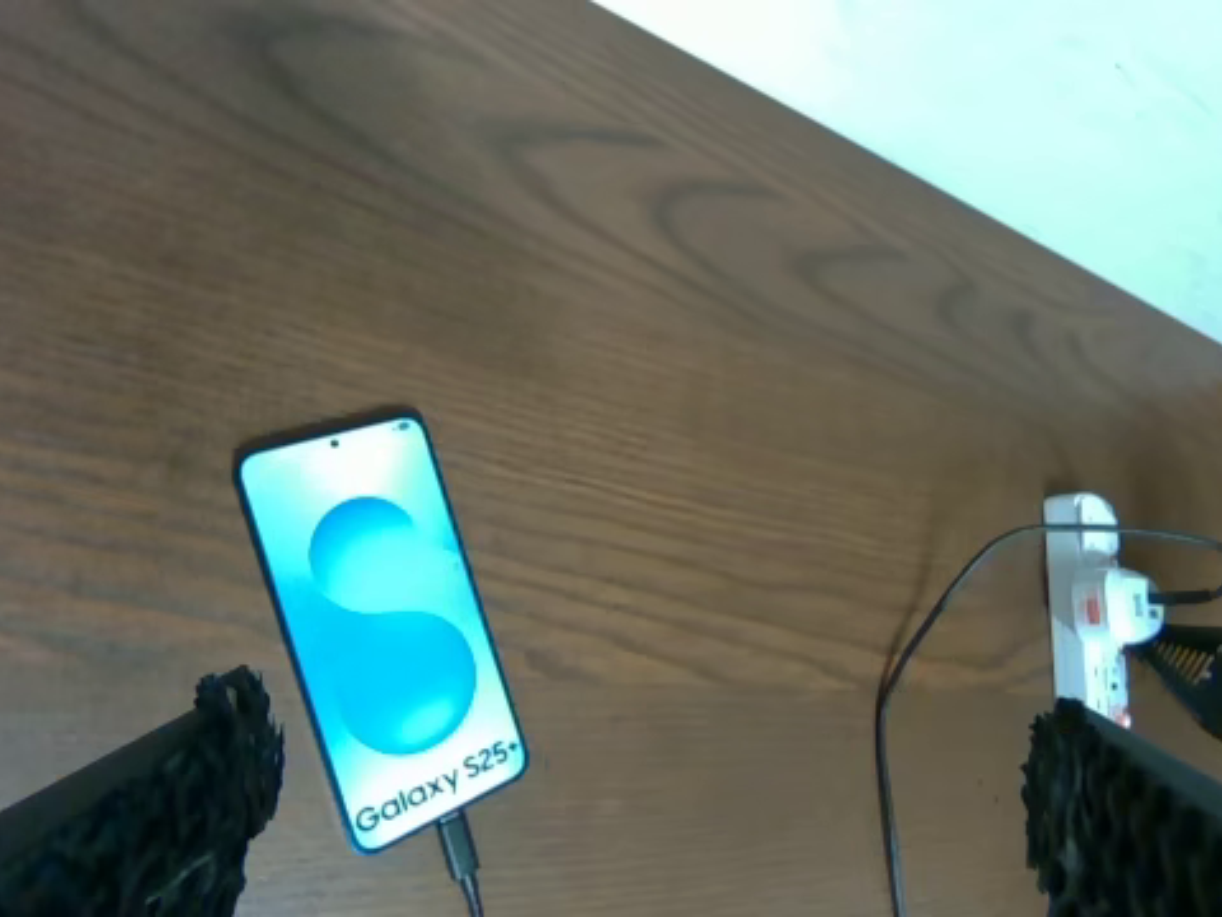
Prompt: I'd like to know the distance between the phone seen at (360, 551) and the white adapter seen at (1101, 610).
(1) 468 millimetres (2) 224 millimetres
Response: 1

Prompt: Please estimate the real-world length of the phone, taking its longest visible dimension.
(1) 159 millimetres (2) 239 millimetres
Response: 1

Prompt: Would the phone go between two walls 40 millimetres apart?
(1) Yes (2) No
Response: 2

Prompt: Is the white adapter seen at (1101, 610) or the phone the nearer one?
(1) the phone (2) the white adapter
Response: 1

